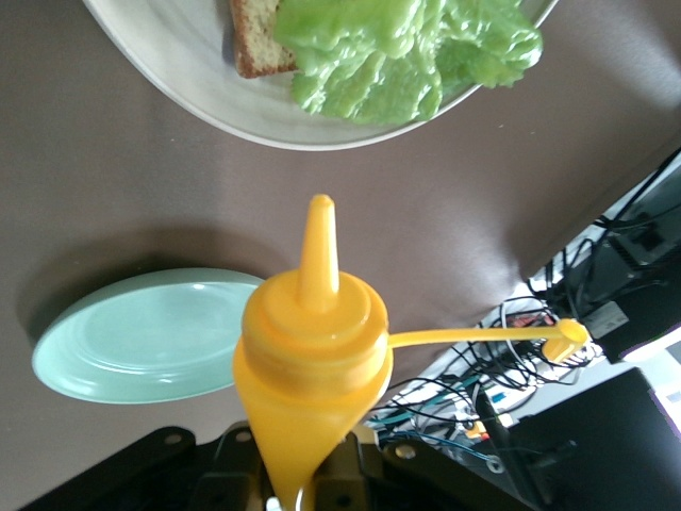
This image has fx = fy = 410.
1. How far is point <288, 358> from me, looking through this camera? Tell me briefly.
Seen from the camera, point <288, 358> lies at a depth of 9.9 cm.
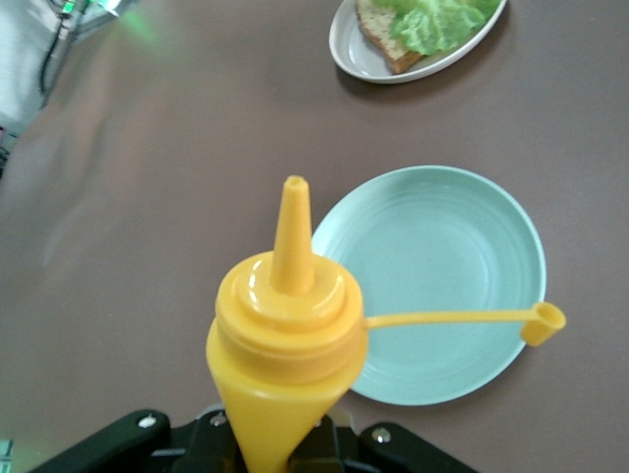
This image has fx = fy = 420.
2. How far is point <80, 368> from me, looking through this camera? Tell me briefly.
Seen from the camera, point <80, 368> lies at a depth of 50.1 cm.
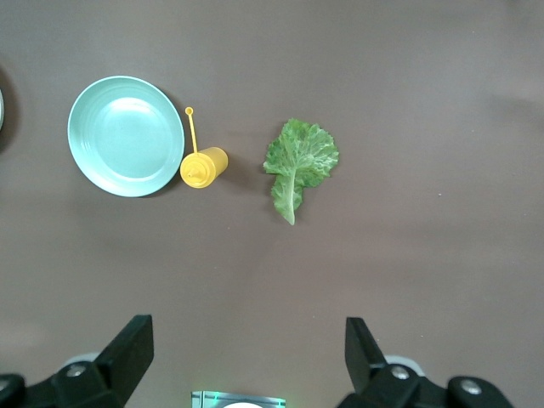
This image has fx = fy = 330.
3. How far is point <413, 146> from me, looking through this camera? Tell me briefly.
Seen from the camera, point <413, 146> lies at a depth of 56.0 cm.
